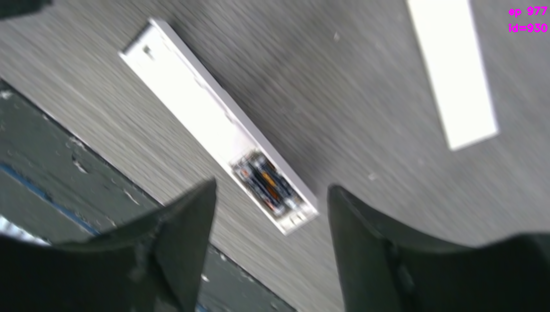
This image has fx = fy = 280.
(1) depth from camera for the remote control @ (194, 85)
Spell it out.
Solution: sixteen centimetres
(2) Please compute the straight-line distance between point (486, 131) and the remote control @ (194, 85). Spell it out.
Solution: eighteen centimetres
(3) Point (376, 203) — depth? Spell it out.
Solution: twenty centimetres
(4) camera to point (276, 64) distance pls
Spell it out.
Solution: seventeen centimetres
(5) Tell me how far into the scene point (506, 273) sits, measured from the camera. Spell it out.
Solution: four centimetres
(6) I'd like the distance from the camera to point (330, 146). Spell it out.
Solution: nineteen centimetres
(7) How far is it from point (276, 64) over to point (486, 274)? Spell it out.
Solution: fifteen centimetres
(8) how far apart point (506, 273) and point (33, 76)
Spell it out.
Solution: twenty-six centimetres
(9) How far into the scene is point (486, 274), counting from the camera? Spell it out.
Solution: four centimetres
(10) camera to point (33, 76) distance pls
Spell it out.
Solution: nineteen centimetres
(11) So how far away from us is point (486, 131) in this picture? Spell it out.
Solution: seventeen centimetres
